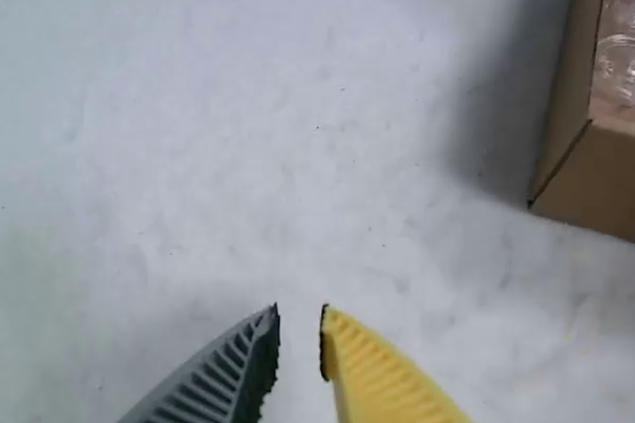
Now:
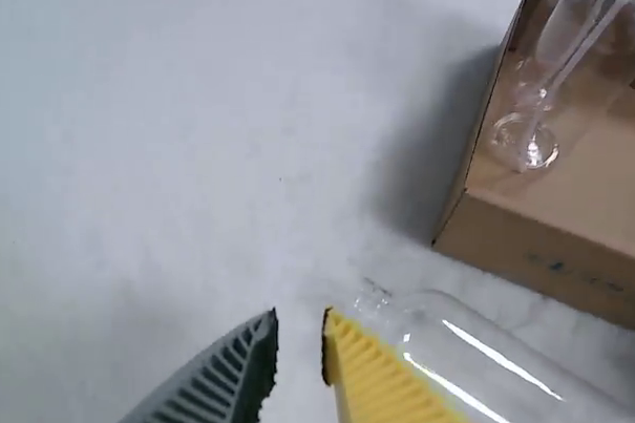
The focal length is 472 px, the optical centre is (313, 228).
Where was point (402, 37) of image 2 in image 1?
out of view
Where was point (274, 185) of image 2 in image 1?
[314, 145]
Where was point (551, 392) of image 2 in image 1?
out of view
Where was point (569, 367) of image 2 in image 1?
out of view
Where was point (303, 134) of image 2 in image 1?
[347, 82]
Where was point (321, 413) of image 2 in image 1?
hidden
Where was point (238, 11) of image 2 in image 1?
out of view
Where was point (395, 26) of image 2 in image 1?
out of view
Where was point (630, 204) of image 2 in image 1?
out of view
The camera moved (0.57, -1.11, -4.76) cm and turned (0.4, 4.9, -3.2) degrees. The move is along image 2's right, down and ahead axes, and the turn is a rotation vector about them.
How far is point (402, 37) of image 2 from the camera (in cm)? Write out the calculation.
Match in image 1: out of view, so can't triangulate
Depth by eye ≈ 29.0 cm
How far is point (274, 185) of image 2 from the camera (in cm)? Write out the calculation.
Match in image 1: (314, 145)
Lens distortion: small
Without the rotation = (314, 145) rotated by (-0.4, -4.9, 3.2) degrees = (278, 147)
Disparity in y = 147 - 185 = -38 px
Pixels from centre = 147 - 228 = -81 px
Depth = (focal length · move down - pixels from centre · move ahead) / disparity = (472 · (-1.11) - (-81) · (-4.76)) / (-38) = (-523.92 - 385.56) / (-38) = -909.48 / (-38) = 23.9 cm
